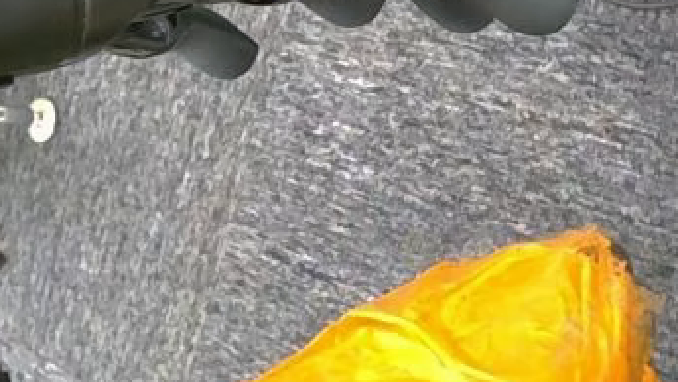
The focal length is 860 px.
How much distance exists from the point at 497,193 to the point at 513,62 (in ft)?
0.29

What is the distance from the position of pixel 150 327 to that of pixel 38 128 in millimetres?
233

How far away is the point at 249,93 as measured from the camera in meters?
0.69

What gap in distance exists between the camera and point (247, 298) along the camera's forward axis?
0.69m

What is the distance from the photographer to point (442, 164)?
0.60 meters

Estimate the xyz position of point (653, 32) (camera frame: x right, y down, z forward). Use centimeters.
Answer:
(19.3, -9.7, 52.6)

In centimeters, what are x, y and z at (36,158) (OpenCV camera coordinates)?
(-29.0, -3.1, 82.5)

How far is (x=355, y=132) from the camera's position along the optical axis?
2.087 feet

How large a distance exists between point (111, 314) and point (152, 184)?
0.13 m

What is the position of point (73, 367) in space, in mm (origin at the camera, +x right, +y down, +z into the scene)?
(-246, 164, 789)

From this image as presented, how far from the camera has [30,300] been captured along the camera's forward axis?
32.40 inches

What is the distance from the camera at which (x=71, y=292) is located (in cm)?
79.3

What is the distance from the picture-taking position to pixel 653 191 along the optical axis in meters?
0.52

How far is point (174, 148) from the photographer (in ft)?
2.40

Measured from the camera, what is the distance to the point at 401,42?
0.62 meters
